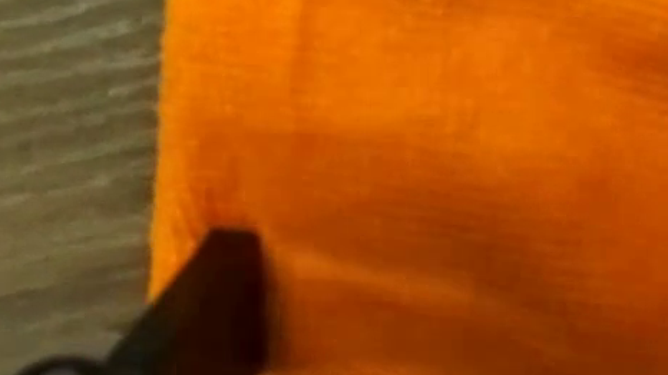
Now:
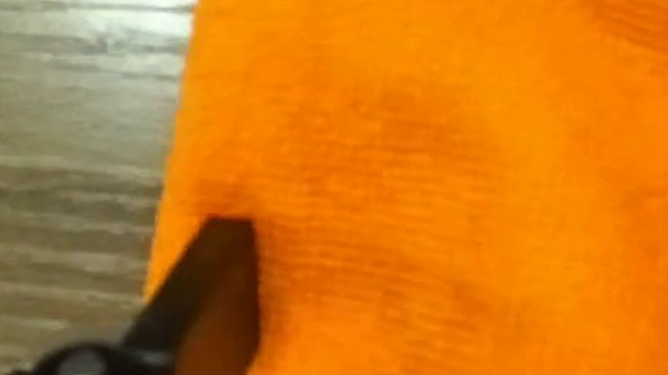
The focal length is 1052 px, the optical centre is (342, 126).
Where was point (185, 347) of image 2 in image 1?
on the gripper
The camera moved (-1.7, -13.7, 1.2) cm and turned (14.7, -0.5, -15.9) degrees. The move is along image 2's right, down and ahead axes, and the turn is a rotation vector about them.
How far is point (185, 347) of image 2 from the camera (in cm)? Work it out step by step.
In image 1: it moves with the camera, so can't triangulate
Estimated depth ≈ 11.9 cm
